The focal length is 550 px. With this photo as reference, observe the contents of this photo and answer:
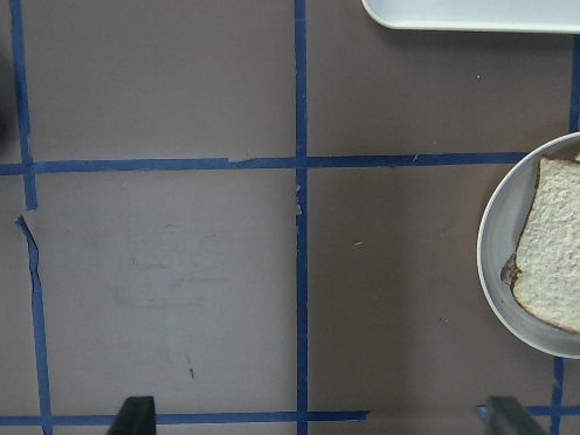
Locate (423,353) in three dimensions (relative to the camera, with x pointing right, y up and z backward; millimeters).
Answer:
(128, -130, -527)

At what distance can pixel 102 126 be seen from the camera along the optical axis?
0.467m

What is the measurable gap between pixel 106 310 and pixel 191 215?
0.397ft

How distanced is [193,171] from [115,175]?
0.069m

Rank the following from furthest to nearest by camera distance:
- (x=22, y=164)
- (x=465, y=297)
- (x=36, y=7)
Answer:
(x=465, y=297), (x=22, y=164), (x=36, y=7)

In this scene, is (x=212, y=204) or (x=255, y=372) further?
(x=255, y=372)

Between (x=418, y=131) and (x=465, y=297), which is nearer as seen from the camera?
(x=418, y=131)

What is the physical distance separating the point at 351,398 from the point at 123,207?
282 mm

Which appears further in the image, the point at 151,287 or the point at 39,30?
the point at 151,287

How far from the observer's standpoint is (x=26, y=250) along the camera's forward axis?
1.606ft

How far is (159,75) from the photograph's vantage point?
0.459m

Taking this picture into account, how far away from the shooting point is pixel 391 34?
0.457m

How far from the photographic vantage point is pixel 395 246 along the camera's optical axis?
500mm

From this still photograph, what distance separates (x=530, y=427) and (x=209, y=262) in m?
0.395

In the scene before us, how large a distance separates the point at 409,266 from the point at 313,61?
0.203 meters

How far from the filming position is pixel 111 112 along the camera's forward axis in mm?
464

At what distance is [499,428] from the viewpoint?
0.429ft

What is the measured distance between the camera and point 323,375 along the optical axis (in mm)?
527

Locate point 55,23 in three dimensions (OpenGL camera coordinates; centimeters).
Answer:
(-19.4, 16.0, -44.7)

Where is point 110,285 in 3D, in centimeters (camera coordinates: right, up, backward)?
(-16.5, -6.3, -50.0)

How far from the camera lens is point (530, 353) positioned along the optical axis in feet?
1.740

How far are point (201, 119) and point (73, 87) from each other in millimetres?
111

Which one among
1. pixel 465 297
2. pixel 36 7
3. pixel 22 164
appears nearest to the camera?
pixel 36 7
